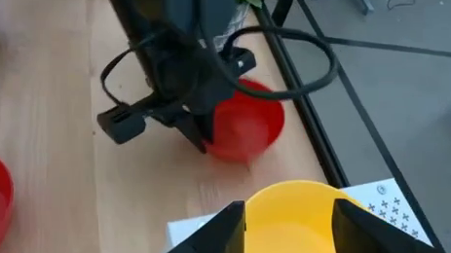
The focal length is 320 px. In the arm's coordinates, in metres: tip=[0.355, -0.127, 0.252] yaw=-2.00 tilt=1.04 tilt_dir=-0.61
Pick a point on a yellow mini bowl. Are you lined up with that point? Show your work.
Yellow mini bowl: at (289, 244)
Where the gripper would land if lowered straight down: below the picture
Error right in the picture ≈ 0.048 m
Error up in the picture ≈ 0.037 m
Picture right, in the arm's axes = (cos(yaw), sin(yaw)) = (cos(-2.00), sin(-2.00)) = (-0.416, -0.909)
Picture up, in the arm's axes = (-sin(yaw), cos(yaw)) = (0.909, -0.416)
Move = error right × picture right + error up × picture up = 0.048 × (-0.416, -0.909) + 0.037 × (0.909, -0.416) = (0.014, -0.059) m
Target = tip + move = (0.355, -0.127) + (0.014, -0.059) = (0.369, -0.186) m
Distance to move = √(0.014² + (-0.059)²) = 0.061 m
Lined up (within 0.02 m)? 0.061 ≥ 0.02, so no
